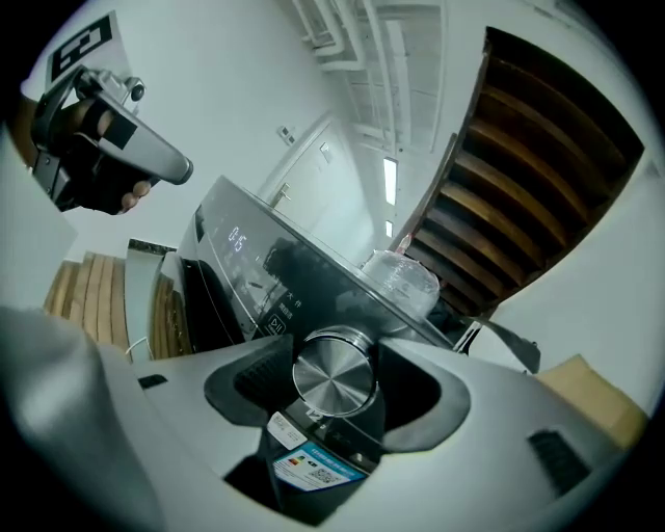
Would the washing machine at x=240, y=280 be more than 300 mm from the camera in this shot?
no
What's the depth to the dial at x=336, y=377? No need to be exact.
85 mm
How far is the spot at pixel x=299, y=270 from where the picture was taken? No need to be exact.
133 mm
Need depth of the spot at pixel x=325, y=377 from the camera. No need to be exact.
87 mm
What's the distance from my viewpoint to the spot at pixel x=408, y=195? No need to be exact.
2632 mm
Distance of the washing machine at x=240, y=280 relative to the dial at x=336, y=377? No need to be exact.
135 mm
How long would a straight line from the spot at pixel x=197, y=213 to the spot at pixel x=325, y=377 be? No need to be exact.
423 mm
